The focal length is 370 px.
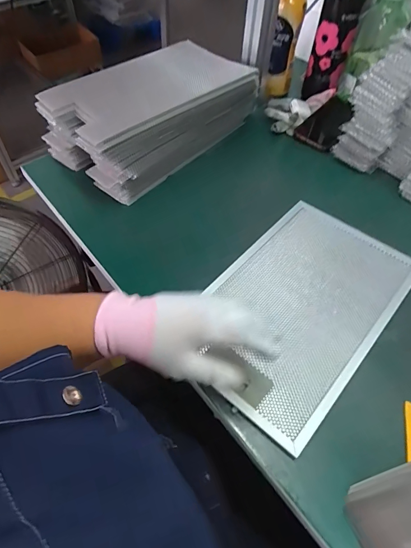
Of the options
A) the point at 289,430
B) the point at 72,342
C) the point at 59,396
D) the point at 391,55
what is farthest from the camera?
the point at 391,55

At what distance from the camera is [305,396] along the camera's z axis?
0.423 m

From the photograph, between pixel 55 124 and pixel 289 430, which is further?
pixel 55 124

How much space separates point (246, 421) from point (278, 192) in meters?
0.463

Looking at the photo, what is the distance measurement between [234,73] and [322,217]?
1.282 ft

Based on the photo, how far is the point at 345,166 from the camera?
2.303 ft

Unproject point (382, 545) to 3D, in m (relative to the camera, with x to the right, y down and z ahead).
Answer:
(0.094, 0.145, 0.199)

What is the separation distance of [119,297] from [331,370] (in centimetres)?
26.7

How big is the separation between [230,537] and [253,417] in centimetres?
14.2

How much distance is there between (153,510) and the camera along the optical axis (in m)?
0.225

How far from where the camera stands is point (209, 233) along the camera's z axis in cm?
70.3

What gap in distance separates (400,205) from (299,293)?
283mm

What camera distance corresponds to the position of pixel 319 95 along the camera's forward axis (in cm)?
79.8

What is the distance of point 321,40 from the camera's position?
0.738 metres

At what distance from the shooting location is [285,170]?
739mm

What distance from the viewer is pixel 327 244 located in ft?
1.872

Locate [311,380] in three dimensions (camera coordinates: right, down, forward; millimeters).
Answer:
(123, 124, 434)

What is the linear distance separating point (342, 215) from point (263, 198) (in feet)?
0.479

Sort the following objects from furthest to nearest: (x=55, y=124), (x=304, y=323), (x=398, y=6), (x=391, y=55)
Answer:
(x=398, y=6)
(x=55, y=124)
(x=391, y=55)
(x=304, y=323)

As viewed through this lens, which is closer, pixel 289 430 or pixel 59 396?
pixel 59 396

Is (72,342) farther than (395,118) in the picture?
No

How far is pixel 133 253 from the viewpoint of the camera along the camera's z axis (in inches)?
26.69

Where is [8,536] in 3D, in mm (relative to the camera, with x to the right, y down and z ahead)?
(-92, 122, 163)
